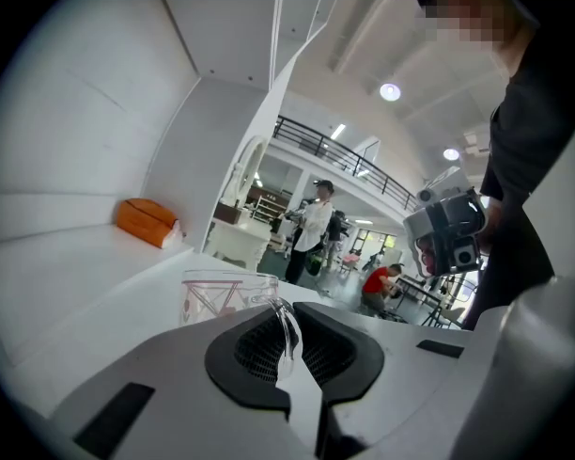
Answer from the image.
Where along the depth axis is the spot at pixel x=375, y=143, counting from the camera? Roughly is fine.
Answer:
412 centimetres
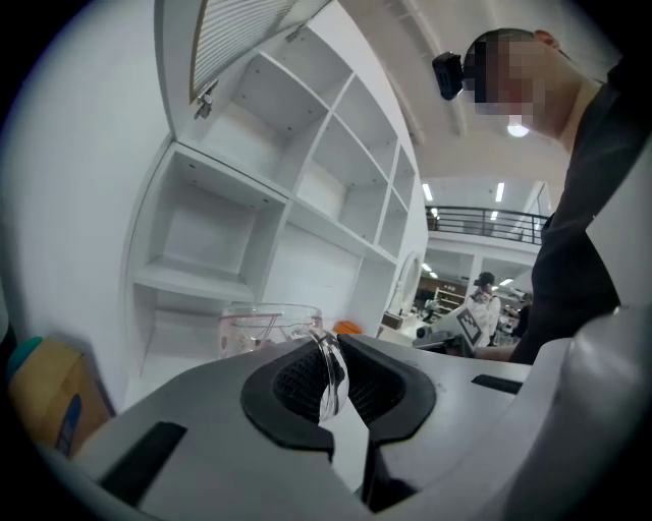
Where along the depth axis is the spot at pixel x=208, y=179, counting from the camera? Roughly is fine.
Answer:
29 centimetres
